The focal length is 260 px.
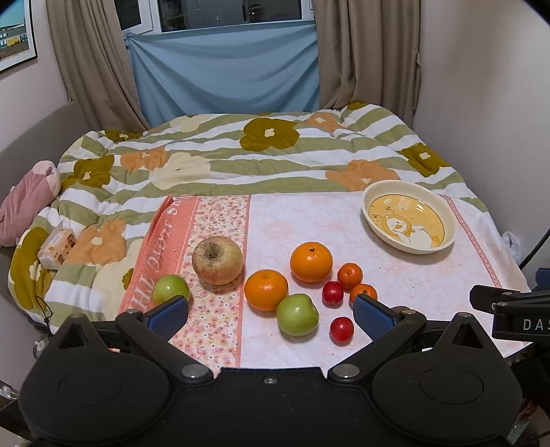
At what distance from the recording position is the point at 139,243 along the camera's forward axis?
0.734 metres

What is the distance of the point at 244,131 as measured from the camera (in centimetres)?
109.5

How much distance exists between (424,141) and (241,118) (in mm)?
1105

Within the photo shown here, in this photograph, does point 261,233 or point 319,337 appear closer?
point 319,337

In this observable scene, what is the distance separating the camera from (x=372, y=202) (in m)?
0.482

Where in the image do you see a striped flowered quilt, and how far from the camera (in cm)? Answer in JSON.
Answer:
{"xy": [241, 155], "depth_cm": 99.0}

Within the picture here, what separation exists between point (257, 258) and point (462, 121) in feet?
4.114

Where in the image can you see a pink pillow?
(24,203)

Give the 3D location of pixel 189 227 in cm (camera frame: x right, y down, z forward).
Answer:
(-15.3, -2.2, 47.1)

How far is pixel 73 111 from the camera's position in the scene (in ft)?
3.467

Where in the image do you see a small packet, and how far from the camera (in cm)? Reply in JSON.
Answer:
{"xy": [57, 244], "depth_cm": 60.2}

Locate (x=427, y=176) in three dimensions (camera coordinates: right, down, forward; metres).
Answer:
(0.615, -0.245, 0.852)

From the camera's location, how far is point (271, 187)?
847 mm

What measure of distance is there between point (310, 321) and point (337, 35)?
54.23 inches

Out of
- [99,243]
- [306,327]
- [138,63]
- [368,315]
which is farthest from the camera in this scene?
[138,63]

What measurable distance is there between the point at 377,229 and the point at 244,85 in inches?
55.12

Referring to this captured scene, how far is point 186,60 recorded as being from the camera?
121.6cm

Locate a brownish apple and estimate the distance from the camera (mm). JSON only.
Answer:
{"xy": [217, 260], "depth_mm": 343}

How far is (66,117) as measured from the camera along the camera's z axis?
99.8cm

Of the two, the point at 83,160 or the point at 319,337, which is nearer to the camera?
the point at 319,337

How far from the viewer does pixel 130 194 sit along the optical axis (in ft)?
2.950
